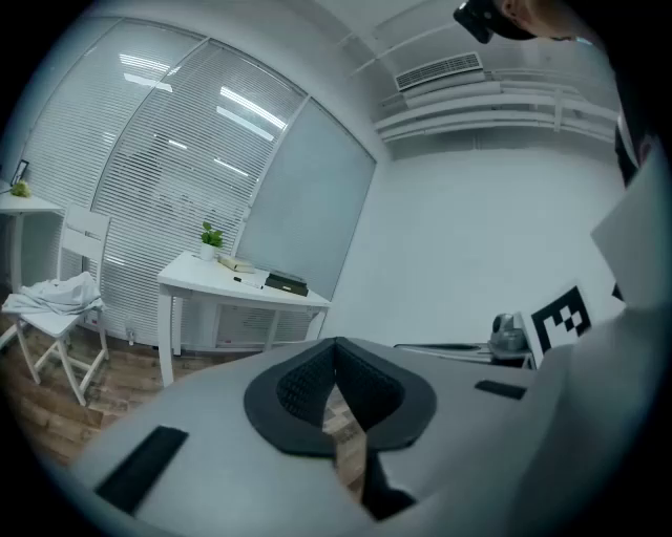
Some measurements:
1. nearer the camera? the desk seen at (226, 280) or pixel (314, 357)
For the desk seen at (226, 280) versus pixel (314, 357), closer to the camera is pixel (314, 357).
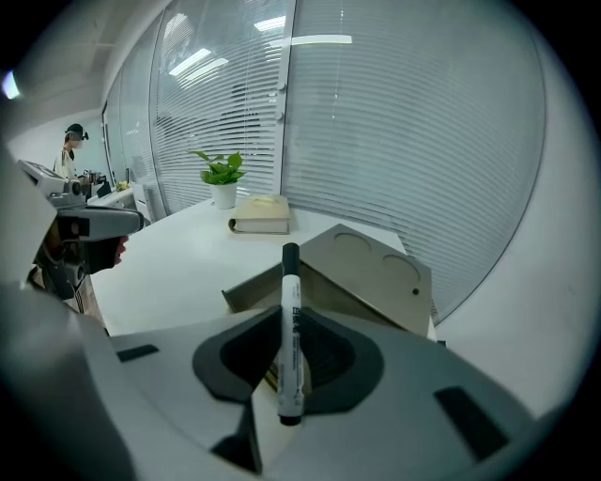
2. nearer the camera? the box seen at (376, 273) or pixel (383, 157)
For the box seen at (376, 273) versus pixel (383, 157), closer to the camera is the box seen at (376, 273).
